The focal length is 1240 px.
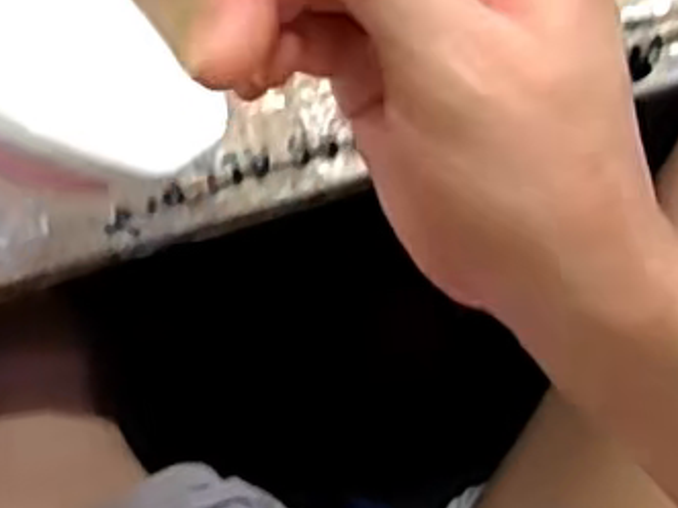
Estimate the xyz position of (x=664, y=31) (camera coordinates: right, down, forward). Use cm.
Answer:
(14.4, -9.9, 54.6)

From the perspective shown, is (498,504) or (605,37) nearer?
(605,37)

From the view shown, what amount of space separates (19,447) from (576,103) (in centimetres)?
47.1

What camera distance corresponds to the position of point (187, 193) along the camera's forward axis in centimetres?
51.8

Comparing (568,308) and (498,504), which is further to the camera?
(498,504)

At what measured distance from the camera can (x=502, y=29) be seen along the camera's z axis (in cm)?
26.0

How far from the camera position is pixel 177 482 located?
668 mm

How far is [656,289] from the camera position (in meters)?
0.284

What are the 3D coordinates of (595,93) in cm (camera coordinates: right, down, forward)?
(5.5, -3.5, 26.5)

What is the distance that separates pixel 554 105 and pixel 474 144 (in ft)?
0.061

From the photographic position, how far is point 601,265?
0.901ft

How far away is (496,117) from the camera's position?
0.846 ft

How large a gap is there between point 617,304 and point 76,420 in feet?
1.491

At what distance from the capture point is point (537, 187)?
26.4cm

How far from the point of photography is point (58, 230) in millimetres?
521

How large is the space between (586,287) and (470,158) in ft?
0.133

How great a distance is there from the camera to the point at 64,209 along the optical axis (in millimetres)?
520

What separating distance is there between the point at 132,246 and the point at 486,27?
29.4 centimetres

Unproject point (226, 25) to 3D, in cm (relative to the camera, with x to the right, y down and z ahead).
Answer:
(-2.4, -4.8, 26.6)

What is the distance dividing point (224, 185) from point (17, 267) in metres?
0.091
